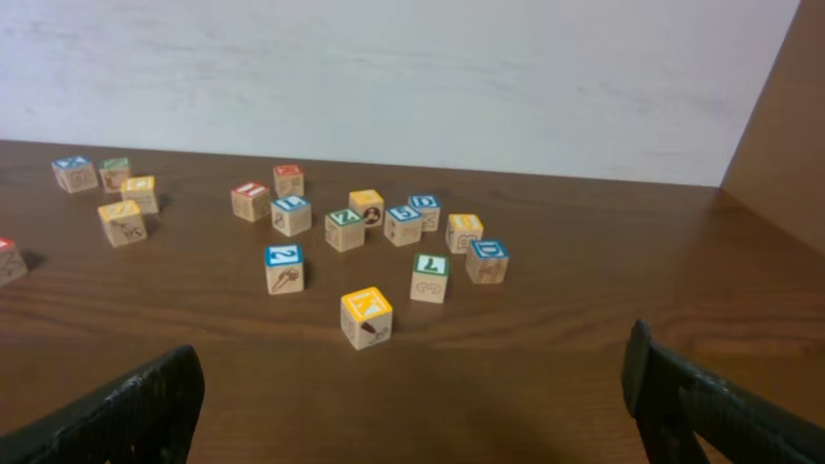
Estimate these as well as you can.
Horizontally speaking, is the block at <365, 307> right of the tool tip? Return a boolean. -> false
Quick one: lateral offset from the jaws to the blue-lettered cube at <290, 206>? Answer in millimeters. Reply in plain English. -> Lining my fingers up with the blue-lettered cube at <290, 206> takes a sideways move of 122 millimeters to the left.
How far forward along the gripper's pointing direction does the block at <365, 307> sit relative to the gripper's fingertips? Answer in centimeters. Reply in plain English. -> Looking down the gripper's axis, the fingertips are behind the block at <365, 307> by 18.5 centimeters.
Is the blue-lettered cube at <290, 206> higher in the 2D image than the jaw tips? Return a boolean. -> True.
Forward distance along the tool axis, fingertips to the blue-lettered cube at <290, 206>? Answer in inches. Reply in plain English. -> Only counting the approach direction, the blue-lettered cube at <290, 206> is forward of the fingertip plane by 12.8 inches.
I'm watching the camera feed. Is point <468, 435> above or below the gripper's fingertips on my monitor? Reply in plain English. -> In the picture, point <468, 435> is below the gripper's fingertips.
